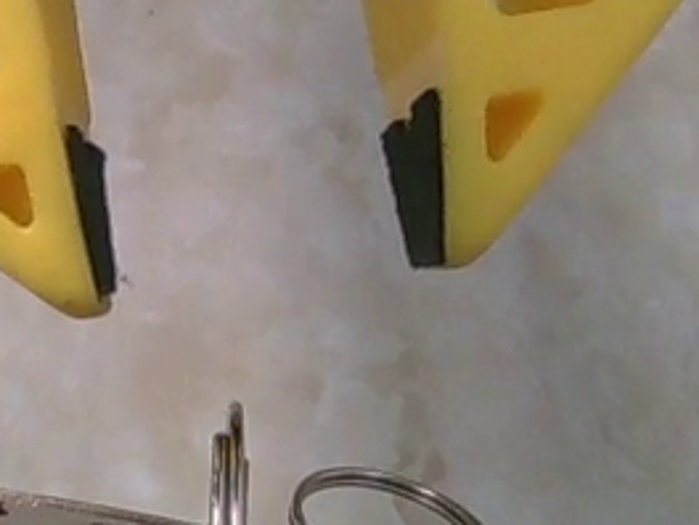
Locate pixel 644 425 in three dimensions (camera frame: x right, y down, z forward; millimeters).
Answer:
(104, 58, 391)

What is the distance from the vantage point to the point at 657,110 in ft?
1.543

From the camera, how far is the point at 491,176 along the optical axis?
9.1cm

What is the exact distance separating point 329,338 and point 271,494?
0.195 ft

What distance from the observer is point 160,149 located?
1.218ft

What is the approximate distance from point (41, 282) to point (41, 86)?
0.017m

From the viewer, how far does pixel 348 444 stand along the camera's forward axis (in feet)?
1.133

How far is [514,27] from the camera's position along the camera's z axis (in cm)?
8.7

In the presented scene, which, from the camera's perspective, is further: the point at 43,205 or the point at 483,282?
the point at 483,282

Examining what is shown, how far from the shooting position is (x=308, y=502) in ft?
1.088

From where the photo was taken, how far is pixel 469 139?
3.53 inches

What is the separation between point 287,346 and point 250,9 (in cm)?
14.6

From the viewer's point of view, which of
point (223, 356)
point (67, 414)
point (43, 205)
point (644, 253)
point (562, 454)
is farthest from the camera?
point (644, 253)

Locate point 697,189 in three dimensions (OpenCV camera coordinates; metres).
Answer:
(0.144, -0.031, 0.456)

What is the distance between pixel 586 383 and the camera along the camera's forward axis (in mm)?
391

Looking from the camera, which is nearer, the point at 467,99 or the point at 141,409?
the point at 467,99

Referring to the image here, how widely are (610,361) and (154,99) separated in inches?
7.62

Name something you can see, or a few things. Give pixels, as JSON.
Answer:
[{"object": "split ring", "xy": [226, 489]}]
